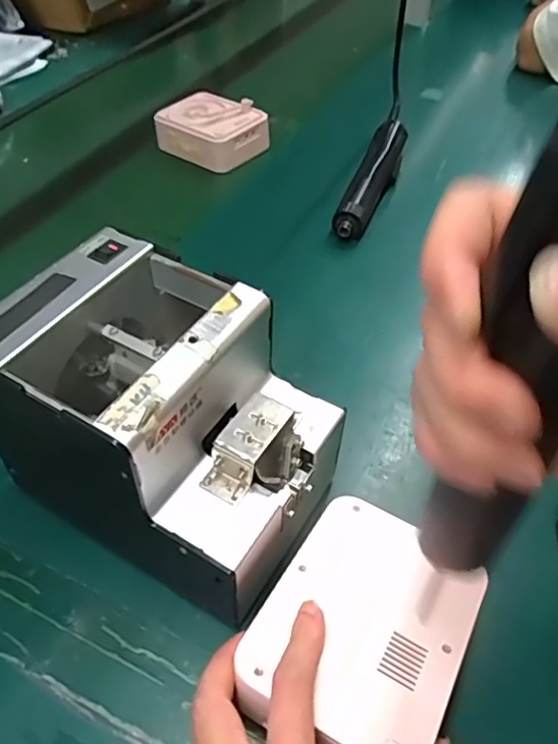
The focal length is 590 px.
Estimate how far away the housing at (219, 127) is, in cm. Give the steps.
Opposite edges: (154, 121), (270, 141)
Physical size parallel to the image plane ≈ 15.1 cm
Apparent size = sqrt((270 - 154)^2 + (141 - 121)^2) = 118 px
Distance = focal length * physical size / apparent size = 590 * 15.1 / 118 = 75.5 cm
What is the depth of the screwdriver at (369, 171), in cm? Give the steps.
Opposite edges: (400, 121), (340, 240)
Physical size parallel to the image plane ≈ 14.7 cm
Apparent size = sqrt((400 - 340)^2 + (240 - 121)^2) = 133 px
Distance = focal length * physical size / apparent size = 590 * 14.7 / 133 = 65.2 cm
